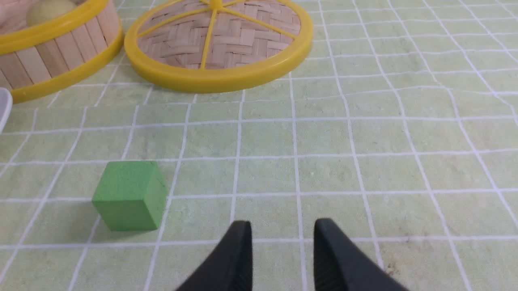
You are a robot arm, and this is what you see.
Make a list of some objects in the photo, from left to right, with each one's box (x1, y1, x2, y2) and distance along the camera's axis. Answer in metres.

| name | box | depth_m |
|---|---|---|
| white bowl | [0, 88, 13, 133] | 0.333 |
| yellow woven basket | [0, 0, 123, 103] | 0.365 |
| green cube | [92, 161, 167, 231] | 0.236 |
| yellow woven basket lid | [125, 0, 313, 93] | 0.393 |

